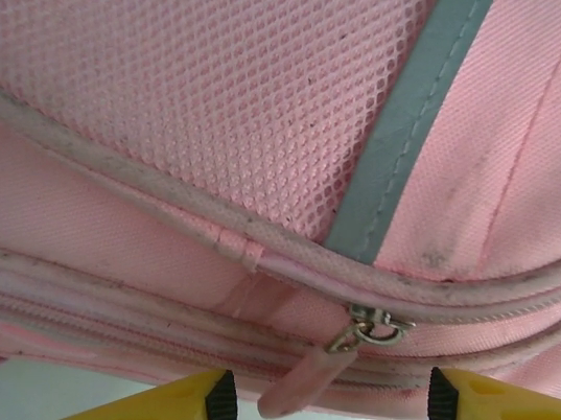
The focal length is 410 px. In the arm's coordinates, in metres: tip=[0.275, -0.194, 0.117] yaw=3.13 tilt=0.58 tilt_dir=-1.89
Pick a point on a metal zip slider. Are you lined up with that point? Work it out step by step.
Metal zip slider: at (331, 357)
Where the gripper would land: (331, 387)
Error right in the picture ≈ 0.000 m
Error up in the picture ≈ 0.008 m
Picture right, in the arm's axes = (cos(yaw), sin(yaw)) = (cos(3.13), sin(3.13)) = (-1.000, 0.012)
Picture up, in the arm's axes = (-sin(yaw), cos(yaw)) = (-0.012, -1.000)
Move = error right · picture right + error up · picture up = 0.000 · (-1.000, 0.012) + 0.008 · (-0.012, -1.000) = (0.000, -0.008) m
Goal = tip + move = (0.275, -0.194) + (0.000, -0.008) = (0.275, -0.202) m
Distance to move = √(0.000² + (-0.008)²) = 0.008 m
Lined up (within 0.02 m)? 0.008 < 0.02, so yes
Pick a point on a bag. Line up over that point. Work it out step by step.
Bag: at (354, 188)
Where the gripper would land: (331, 387)
Error right in the picture ≈ 0.001 m
Error up in the picture ≈ 0.043 m
Picture right, in the arm's axes = (cos(yaw), sin(yaw)) = (cos(3.13), sin(3.13)) = (-1.000, 0.012)
Picture up, in the arm's axes = (-sin(yaw), cos(yaw)) = (-0.012, -1.000)
Move = error right · picture right + error up · picture up = 0.001 · (-1.000, 0.012) + 0.043 · (-0.012, -1.000) = (-0.002, -0.043) m
Goal = tip + move = (0.275, -0.194) + (-0.002, -0.043) = (0.273, -0.237) m
Distance to move = √((-0.002)² + (-0.043)²) = 0.043 m
Lined up to begin with (within 0.02 m)? 0.043 ≥ 0.02, so no
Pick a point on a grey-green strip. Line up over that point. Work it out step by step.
Grey-green strip: at (417, 96)
Where the gripper would land: (331, 387)
Error right in the picture ≈ 0.012 m
Error up in the picture ≈ 0.059 m
Picture right, in the arm's axes = (cos(yaw), sin(yaw)) = (cos(3.13), sin(3.13)) = (-1.000, 0.012)
Picture up, in the arm's axes = (-sin(yaw), cos(yaw)) = (-0.012, -1.000)
Move = error right · picture right + error up · picture up = 0.012 · (-1.000, 0.012) + 0.059 · (-0.012, -1.000) = (-0.013, -0.059) m
Goal = tip + move = (0.275, -0.194) + (-0.013, -0.059) = (0.262, -0.253) m
Distance to move = √((-0.013)² + (-0.059)²) = 0.060 m
Lined up to begin with (within 0.02 m)? 0.060 ≥ 0.02, so no
